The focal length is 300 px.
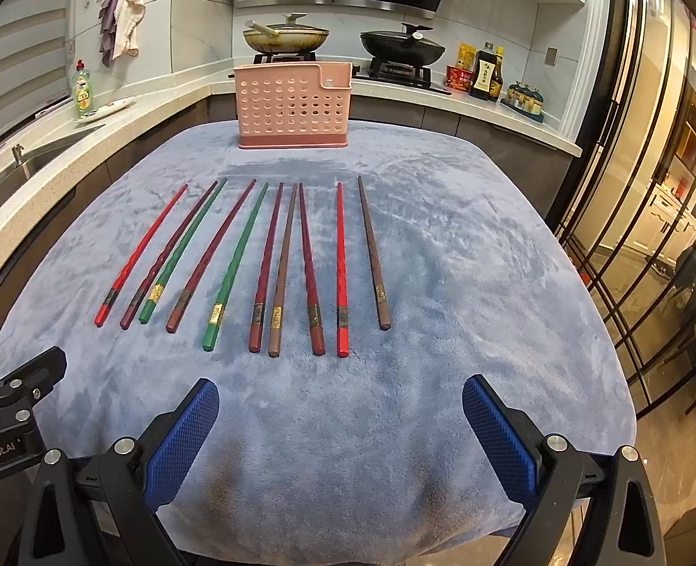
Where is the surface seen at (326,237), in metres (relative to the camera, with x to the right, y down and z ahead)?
(-0.020, -0.043, 0.289)

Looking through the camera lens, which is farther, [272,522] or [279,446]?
[279,446]

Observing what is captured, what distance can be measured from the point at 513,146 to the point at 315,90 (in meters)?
0.806

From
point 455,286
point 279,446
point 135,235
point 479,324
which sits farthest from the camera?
point 135,235

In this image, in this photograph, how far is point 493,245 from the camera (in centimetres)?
30.7

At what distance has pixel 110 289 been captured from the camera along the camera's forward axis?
22.1cm

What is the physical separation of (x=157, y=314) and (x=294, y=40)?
103.2cm

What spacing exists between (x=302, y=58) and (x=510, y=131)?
2.646ft

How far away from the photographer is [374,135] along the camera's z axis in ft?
1.751

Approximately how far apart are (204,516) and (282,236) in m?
0.244

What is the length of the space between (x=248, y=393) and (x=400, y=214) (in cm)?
24.7

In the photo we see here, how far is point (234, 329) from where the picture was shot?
20.6 centimetres

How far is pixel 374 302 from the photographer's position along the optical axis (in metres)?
0.236

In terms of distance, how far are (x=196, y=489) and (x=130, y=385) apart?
90mm

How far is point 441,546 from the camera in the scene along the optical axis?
0.369ft

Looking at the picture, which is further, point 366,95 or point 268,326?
point 366,95

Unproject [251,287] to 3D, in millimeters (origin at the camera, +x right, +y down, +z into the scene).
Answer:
(-78, 3, 237)

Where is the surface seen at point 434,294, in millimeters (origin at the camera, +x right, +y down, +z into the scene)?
(73, 9, 246)

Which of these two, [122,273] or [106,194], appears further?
[106,194]

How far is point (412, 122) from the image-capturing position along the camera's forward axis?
843mm

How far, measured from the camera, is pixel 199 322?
208 mm

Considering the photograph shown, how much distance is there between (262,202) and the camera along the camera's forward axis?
32.7 centimetres

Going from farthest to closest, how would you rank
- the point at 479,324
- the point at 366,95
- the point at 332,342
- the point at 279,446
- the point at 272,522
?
1. the point at 366,95
2. the point at 479,324
3. the point at 332,342
4. the point at 279,446
5. the point at 272,522
